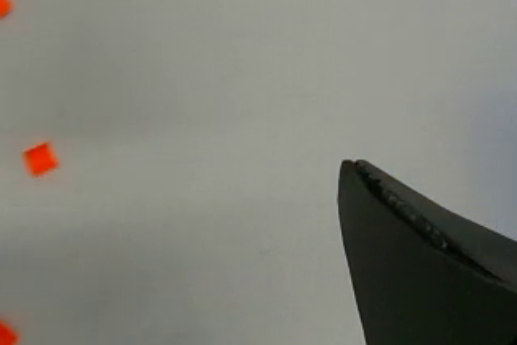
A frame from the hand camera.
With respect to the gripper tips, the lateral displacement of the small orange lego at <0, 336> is 97 millimeters left.
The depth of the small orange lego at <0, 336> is 347 millimeters.
